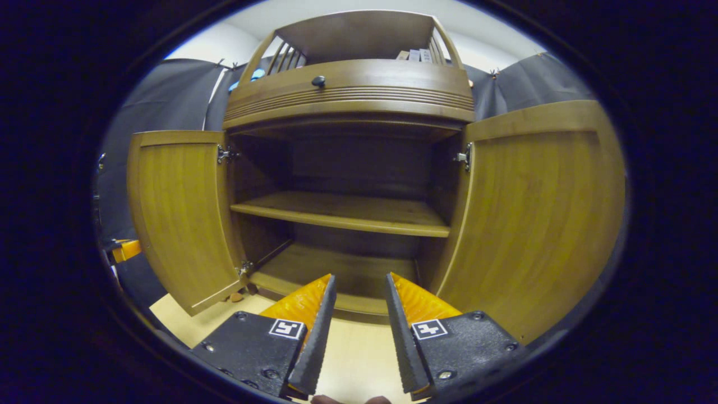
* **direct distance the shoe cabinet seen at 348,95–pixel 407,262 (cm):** 63.9
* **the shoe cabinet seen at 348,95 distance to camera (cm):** 26.1
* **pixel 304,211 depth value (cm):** 38.9
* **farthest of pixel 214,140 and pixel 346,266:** pixel 346,266
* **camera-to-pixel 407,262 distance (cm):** 64.4
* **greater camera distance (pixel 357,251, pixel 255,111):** pixel 357,251
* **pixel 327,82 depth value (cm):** 26.1
